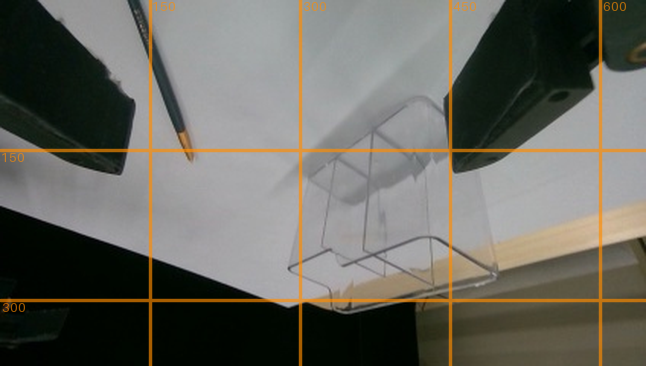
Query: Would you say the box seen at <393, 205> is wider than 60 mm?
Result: Yes.
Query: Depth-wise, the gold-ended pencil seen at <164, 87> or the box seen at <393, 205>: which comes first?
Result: It looks like the box is nearer.
